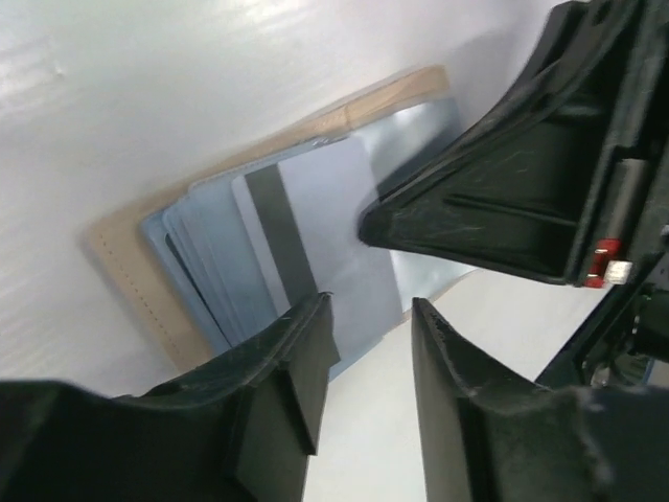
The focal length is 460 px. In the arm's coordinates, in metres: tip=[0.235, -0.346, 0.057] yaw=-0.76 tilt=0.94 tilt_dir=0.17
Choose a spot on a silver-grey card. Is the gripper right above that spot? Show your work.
Silver-grey card: at (326, 225)
Where the gripper would land: (321, 288)
Gap right in the picture ≈ 0.003 m
Gap up in the picture ≈ 0.025 m
Picture right, in the arm's axes = (cos(yaw), sin(yaw)) = (cos(-0.76), sin(-0.76)) = (0.725, -0.689)
Picture up, in the arm's axes = (-sin(yaw), cos(yaw)) = (0.689, 0.725)
Move = gap right · picture right + gap up · picture up = 0.003 · (0.725, -0.689) + 0.025 · (0.689, 0.725) = (0.019, 0.016) m
New position = tip + move = (0.235, -0.346) + (0.019, 0.016) = (0.254, -0.330) m
Length of the move = √(0.019² + 0.016²) = 0.025 m
Lined up (within 0.02 m)? 0.025 ≥ 0.02, so no
